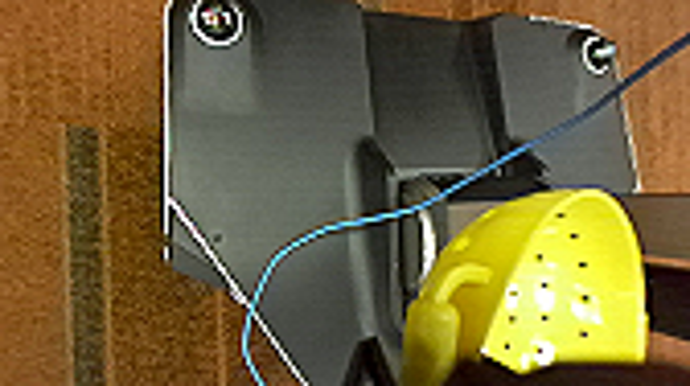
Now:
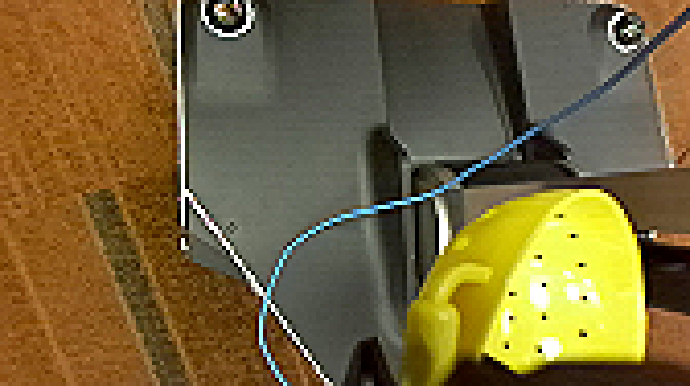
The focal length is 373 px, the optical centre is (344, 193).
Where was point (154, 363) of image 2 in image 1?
[73, 317]
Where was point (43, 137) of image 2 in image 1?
[48, 58]
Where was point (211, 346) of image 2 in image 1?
[139, 318]
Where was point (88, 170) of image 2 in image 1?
[80, 103]
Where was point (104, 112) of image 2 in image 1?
[118, 55]
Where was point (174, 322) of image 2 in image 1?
[110, 280]
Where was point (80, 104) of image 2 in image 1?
[99, 39]
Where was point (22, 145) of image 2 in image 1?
[23, 58]
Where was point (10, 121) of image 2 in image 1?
[22, 33]
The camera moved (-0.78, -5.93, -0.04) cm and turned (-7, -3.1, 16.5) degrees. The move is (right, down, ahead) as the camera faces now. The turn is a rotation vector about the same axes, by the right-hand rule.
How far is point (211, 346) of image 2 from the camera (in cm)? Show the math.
Same point in image 1: (139, 318)
Lens distortion: small
With the camera's turn undone = (139, 318) rotated by (7, 3.1, -16.5) degrees = (206, 313)
Shift in y = 313 − 346 = -33 px
Pixels from centre = 313 − 193 = 120 px
Depth = (focal length × move down − pixels from centre × move ahead) / shift = (373 × (-5.93) − 120 × (-0.04)) / (-33) = (-2211.89 − (-4.8)) / (-33) = -2207.09 / (-33) = 66.9 cm
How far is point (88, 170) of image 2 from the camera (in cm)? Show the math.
Same point in image 1: (80, 103)
Lens distortion: small
With the camera's turn undone = (80, 103) rotated by (7, 3.1, -16.5) degrees = (82, 134)
Shift in y = 134 − 170 = -36 px
Pixels from centre = 134 − 193 = -59 px
Depth = (focal length × move down − pixels from centre × move ahead) / shift = (373 × (-5.93) − (-59) × (-0.04)) / (-36) = (-2211.89 − 2.36) / (-36) = -2214.25 / (-36) = 61.5 cm
